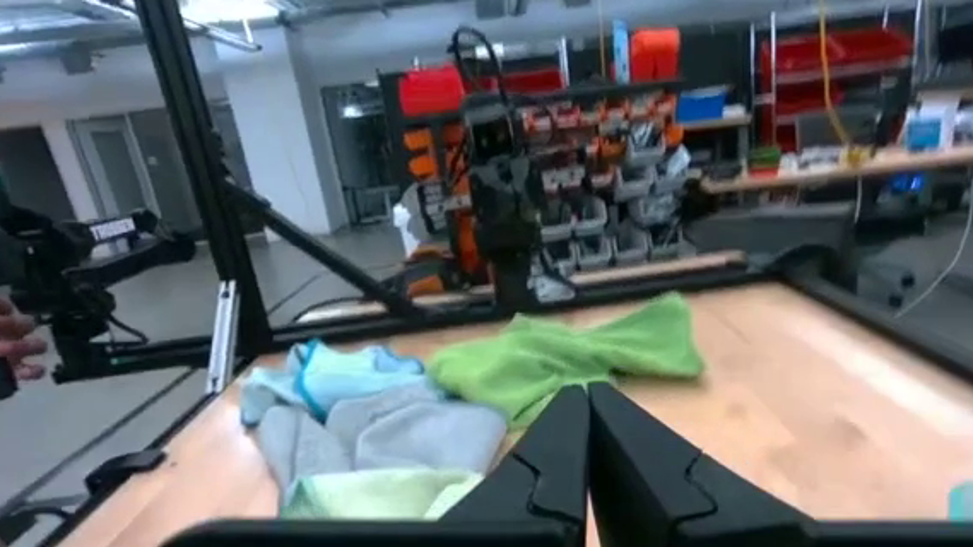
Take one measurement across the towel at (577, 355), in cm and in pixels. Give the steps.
True size ≈ 23.4 cm
Edge pixels: (450, 393), (690, 322)
Size in pixels = √((690 - 450)² + (393 - 322)²) = 250 px
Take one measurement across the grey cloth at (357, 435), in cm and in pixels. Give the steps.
True size ≈ 21.4 cm
Edge pixels: (261, 444), (504, 423)
Size in pixels = √((504 - 261)² + (444 - 423)²) = 244 px
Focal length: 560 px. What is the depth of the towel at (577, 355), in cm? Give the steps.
Distance from the camera = focal length × true size / size in pixels = 560 × 23.4 / 250 = 52.4 cm
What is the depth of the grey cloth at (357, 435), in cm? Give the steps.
Distance from the camera = focal length × true size / size in pixels = 560 × 21.4 / 244 = 49.1 cm
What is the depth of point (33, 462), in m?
2.344
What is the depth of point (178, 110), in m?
0.651
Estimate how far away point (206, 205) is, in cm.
68.6
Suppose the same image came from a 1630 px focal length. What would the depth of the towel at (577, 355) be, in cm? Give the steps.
Distance from the camera = focal length × true size / size in pixels = 1630 × 23.4 / 250 = 152.6 cm
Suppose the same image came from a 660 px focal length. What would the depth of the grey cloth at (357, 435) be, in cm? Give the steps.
Distance from the camera = focal length × true size / size in pixels = 660 × 21.4 / 244 = 57.9 cm
